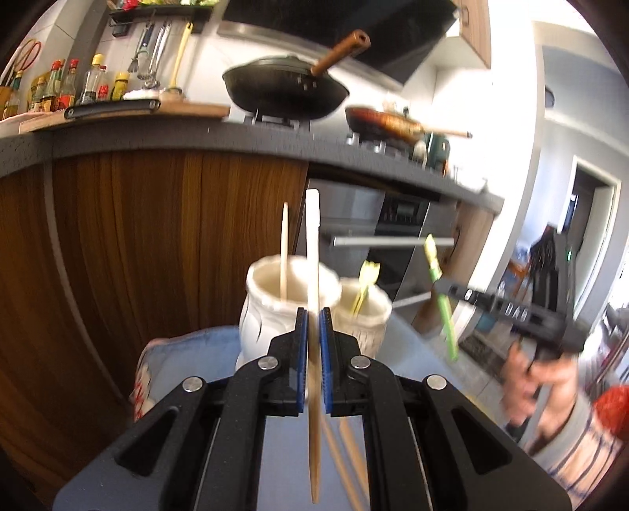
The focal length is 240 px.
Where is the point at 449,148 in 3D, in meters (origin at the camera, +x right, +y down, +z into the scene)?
(0.754, -0.595, 1.065)

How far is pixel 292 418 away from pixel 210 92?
96.6cm

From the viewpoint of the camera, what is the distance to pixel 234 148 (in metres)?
0.31

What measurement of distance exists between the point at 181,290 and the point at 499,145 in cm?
139.0

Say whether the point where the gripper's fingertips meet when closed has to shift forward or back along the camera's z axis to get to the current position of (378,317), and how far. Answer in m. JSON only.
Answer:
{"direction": "forward", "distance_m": 0.114}

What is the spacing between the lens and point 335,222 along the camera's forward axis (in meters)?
0.50

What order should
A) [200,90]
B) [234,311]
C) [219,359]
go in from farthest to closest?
[200,90]
[234,311]
[219,359]

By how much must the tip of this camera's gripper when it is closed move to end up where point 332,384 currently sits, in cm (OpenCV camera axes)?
(0.7, 0.7, -5.9)

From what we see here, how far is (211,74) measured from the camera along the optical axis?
63.8cm

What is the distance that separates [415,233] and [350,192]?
285mm

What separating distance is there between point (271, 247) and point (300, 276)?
0.23 meters

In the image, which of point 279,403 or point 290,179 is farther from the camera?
point 290,179

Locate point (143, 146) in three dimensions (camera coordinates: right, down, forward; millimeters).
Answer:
(-231, -154, 247)

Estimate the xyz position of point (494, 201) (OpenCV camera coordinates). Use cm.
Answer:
(82.1, -25.5, 83.7)

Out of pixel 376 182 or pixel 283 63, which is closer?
pixel 283 63

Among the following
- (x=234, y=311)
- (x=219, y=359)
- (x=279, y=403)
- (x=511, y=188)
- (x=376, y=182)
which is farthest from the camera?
(x=511, y=188)

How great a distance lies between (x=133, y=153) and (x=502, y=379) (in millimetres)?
1699

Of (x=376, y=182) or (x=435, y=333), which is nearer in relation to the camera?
(x=376, y=182)

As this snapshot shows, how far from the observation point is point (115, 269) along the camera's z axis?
32.0cm

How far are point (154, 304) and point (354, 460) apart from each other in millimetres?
417

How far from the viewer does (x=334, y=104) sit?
1.831ft

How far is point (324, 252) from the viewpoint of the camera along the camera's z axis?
0.52 meters

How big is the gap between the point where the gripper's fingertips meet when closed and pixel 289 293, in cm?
11.0

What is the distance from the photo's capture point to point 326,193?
45.4 centimetres

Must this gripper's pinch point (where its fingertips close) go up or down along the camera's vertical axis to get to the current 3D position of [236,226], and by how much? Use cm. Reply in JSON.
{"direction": "up", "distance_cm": 9.0}

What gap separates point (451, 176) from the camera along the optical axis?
3.320ft

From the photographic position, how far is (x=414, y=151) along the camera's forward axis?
1024 mm
